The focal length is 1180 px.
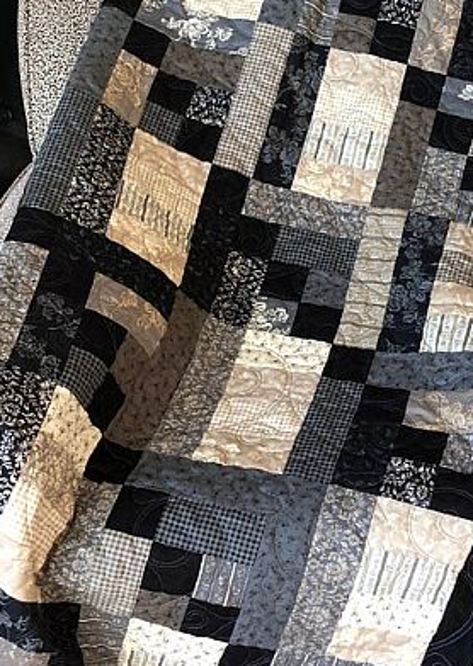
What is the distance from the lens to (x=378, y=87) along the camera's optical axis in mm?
1400

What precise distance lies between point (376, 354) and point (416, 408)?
0.34 feet

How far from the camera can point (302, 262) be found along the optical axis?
54.2 inches

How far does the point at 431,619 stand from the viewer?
3.62ft

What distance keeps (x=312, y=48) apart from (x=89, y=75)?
10.6 inches

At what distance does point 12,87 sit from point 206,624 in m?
1.36

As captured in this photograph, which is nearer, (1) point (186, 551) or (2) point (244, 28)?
(1) point (186, 551)

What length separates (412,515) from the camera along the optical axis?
44.1 inches

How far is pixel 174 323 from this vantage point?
4.36ft

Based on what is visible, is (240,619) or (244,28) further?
(244,28)

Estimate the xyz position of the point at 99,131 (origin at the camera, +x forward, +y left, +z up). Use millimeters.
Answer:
(1340, 155, 227)

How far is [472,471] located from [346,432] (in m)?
0.14

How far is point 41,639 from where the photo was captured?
1.12m

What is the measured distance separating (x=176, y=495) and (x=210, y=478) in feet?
0.13

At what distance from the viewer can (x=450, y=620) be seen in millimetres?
1101

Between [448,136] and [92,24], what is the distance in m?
0.44

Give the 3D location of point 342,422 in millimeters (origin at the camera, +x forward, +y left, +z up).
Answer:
(1227, -111, -94)

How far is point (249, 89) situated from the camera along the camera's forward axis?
1.41 m

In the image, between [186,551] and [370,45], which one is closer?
[186,551]

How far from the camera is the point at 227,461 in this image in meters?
1.21

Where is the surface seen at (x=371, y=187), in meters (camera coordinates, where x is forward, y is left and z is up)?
(1.38, -0.16, 0.17)
